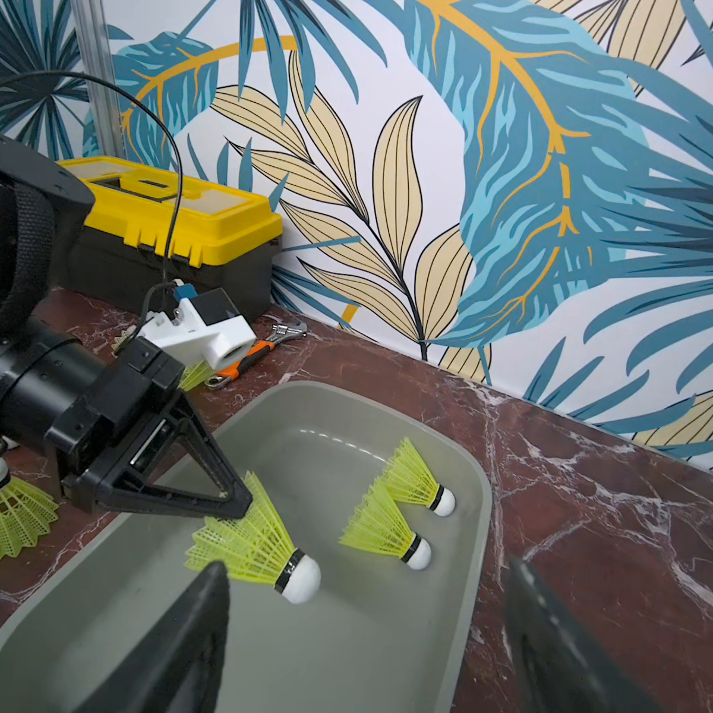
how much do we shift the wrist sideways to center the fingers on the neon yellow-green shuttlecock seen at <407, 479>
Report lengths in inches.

1.6 in right or so.

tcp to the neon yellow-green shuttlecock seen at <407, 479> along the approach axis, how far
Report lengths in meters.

The neon yellow-green shuttlecock seen at <407, 479>: 0.241 m.

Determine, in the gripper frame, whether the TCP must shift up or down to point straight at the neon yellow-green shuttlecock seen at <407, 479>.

Shift down.

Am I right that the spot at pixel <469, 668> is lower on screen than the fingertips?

Yes.

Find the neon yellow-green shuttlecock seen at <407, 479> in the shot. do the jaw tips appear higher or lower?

In the shot, the jaw tips appear lower than the neon yellow-green shuttlecock seen at <407, 479>.

